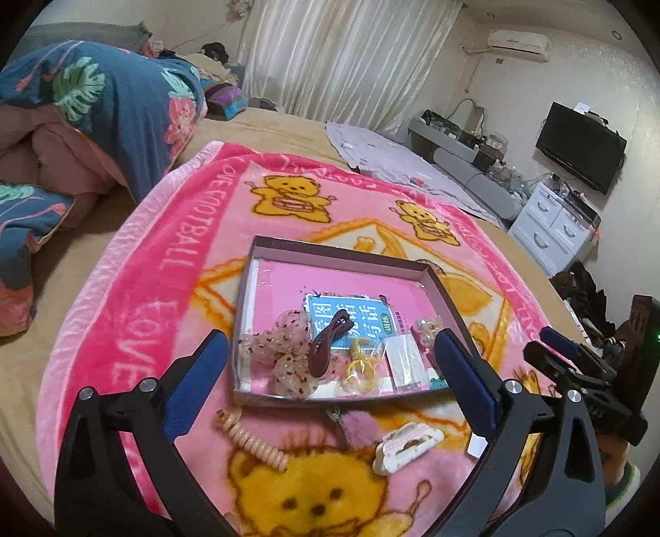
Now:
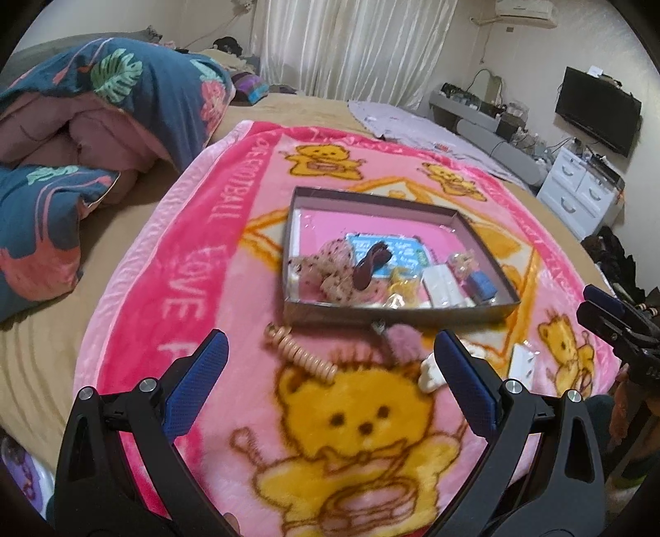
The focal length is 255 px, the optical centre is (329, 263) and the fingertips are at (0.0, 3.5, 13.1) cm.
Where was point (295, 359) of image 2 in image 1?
[246, 447]
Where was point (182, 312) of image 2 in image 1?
[131, 380]
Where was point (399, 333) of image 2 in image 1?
[354, 421]
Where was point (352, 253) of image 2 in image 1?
[310, 325]
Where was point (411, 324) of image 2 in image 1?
[367, 411]
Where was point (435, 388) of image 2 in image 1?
[388, 472]
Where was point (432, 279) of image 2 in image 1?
[396, 352]
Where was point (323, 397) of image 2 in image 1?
[275, 482]
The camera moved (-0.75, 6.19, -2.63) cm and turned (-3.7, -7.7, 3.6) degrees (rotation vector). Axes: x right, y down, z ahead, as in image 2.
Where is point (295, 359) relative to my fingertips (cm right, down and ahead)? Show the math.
In image 1: (246, 447)
Lens distortion: too large to triangulate
Depth by eye ≈ 20.4 cm
Right of the camera ≈ -2.8 cm
Down from the camera ≈ 8.1 cm
Offset = (right, down, depth) − fingertips = (-2.8, 8.1, 20.4) − (0.0, 3.5, 13.1) = (-2.8, 4.6, 7.3) cm
Between the fingers? no
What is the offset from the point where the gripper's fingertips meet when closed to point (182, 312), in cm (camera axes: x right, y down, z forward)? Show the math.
In image 1: (131, 380)
Lens distortion: too large to triangulate
Depth by eye ≈ 22.8 cm
Right of the camera ≈ -15.1 cm
Down from the camera ≈ 5.0 cm
Offset = (right, down, depth) − fingertips = (-15.1, 5.0, 22.8) − (0.0, 3.5, 13.1) = (-15.1, 1.5, 9.7) cm
Between the fingers? no
